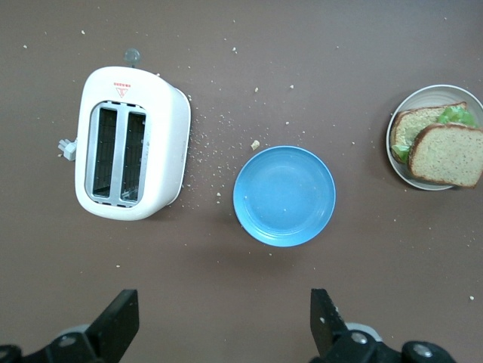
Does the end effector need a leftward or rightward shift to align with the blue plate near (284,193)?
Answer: right
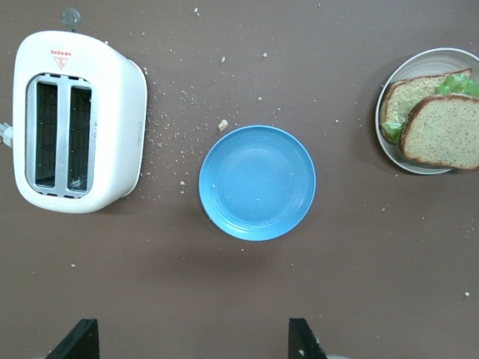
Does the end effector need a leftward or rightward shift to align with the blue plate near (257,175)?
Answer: right
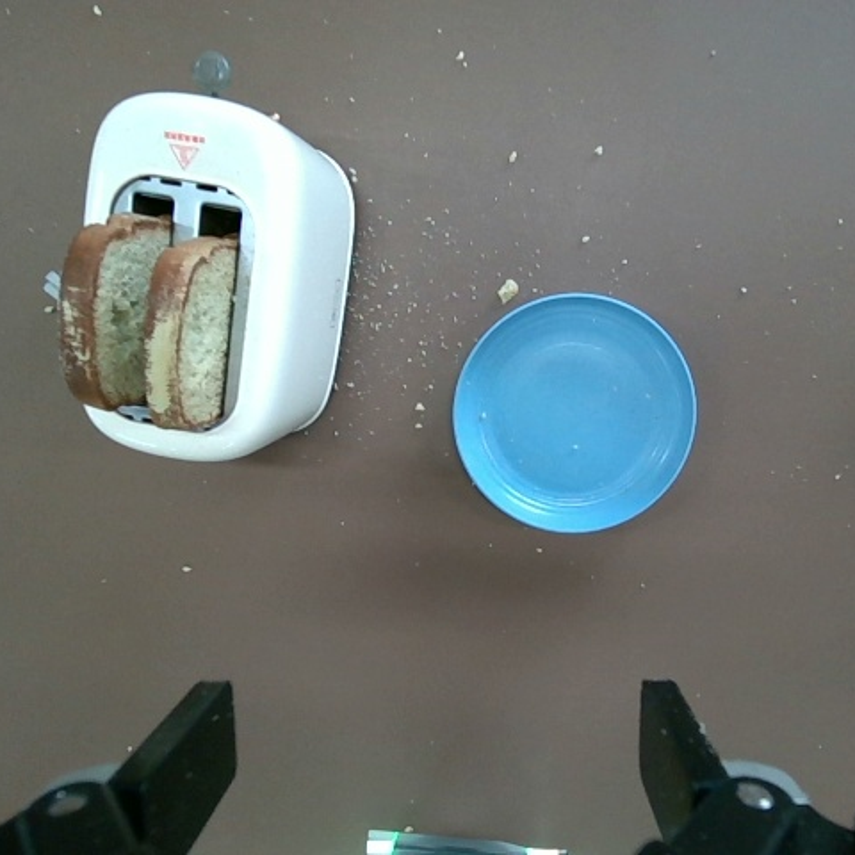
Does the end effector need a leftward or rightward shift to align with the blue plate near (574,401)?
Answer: right
